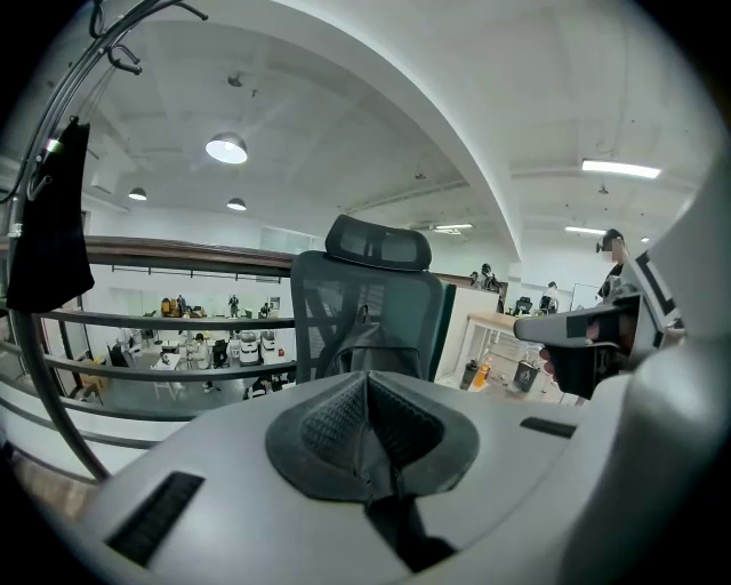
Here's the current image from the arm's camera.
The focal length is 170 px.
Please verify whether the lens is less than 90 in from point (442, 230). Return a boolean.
false

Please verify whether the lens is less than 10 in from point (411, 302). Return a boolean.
false

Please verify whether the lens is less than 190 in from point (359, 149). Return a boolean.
true

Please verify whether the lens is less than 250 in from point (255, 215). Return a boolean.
true

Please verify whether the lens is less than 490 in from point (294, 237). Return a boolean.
true

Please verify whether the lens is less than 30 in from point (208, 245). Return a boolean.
true

